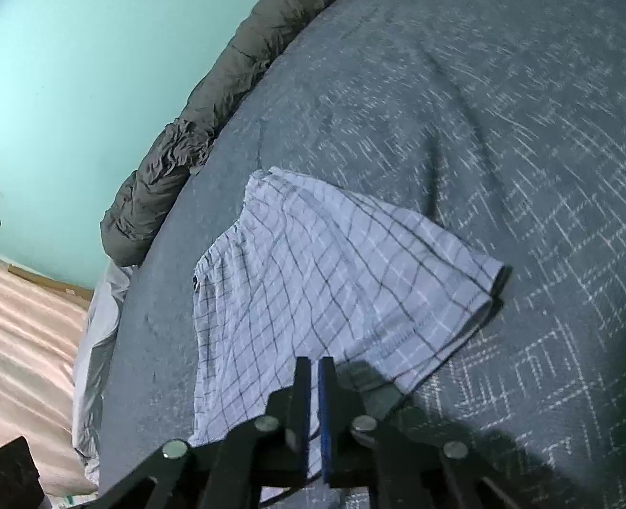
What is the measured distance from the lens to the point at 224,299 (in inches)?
10.83

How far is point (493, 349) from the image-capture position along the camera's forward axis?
0.09 meters

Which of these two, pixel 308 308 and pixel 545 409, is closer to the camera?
pixel 545 409

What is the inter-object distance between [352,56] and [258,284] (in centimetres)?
30.3

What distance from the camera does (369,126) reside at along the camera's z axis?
0.22 m

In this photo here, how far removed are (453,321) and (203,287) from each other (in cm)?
24.6

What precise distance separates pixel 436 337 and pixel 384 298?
0.03m

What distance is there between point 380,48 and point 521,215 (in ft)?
0.89

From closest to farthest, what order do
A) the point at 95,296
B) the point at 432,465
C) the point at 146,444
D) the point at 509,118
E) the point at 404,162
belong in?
the point at 432,465 < the point at 509,118 < the point at 404,162 < the point at 146,444 < the point at 95,296

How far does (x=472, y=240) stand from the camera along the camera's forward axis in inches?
4.60

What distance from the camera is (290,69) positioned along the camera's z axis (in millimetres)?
535

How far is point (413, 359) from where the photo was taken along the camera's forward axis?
0.11 m

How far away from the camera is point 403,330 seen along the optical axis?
0.12 metres

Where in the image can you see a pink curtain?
(3,345)

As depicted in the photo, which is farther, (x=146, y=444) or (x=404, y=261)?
(x=146, y=444)

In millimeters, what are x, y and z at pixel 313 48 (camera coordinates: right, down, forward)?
(0, -415, 487)

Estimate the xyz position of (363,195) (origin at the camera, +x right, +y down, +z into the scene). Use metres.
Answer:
(0.031, -0.037, 0.178)

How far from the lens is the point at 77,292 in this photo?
5.207 feet

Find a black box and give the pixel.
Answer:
(8, 483)
